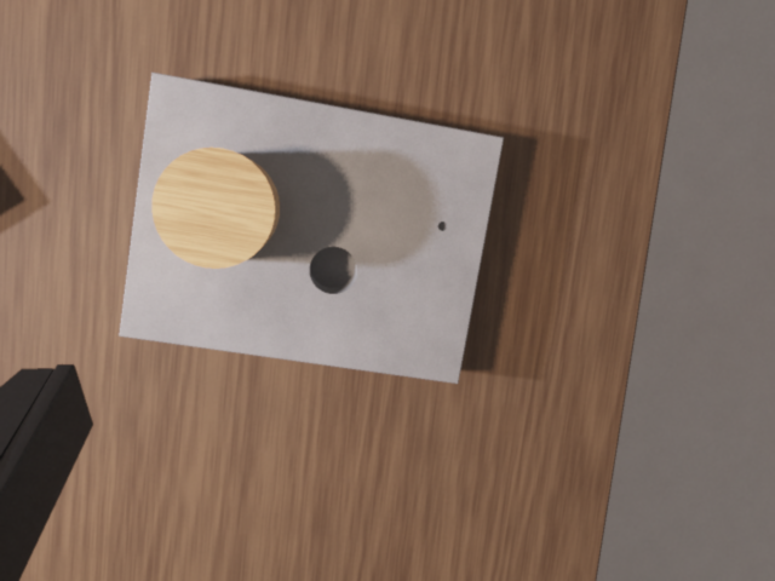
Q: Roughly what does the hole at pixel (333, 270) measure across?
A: 25 millimetres
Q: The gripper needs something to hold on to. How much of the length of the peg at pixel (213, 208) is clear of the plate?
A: 45 millimetres
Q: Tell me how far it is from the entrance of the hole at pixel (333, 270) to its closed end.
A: 26 millimetres
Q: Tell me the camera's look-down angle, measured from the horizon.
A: 80 degrees
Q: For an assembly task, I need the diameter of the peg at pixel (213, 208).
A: 54 millimetres
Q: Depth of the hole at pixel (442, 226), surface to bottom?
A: 5 millimetres
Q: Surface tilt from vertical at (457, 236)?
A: 90 degrees
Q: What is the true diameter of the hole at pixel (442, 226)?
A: 5 millimetres
